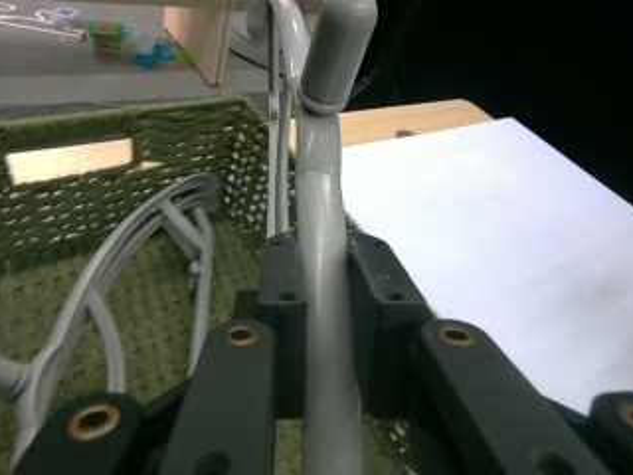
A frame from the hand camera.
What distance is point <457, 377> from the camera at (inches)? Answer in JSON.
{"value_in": 2.5}
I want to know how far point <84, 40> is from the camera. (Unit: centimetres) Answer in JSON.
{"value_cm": 178.9}
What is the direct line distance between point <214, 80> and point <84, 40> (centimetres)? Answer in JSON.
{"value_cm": 59.8}
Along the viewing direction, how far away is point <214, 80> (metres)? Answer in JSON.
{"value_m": 1.824}
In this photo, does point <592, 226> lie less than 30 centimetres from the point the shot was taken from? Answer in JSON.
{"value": false}
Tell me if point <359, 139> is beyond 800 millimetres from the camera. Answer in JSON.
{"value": false}
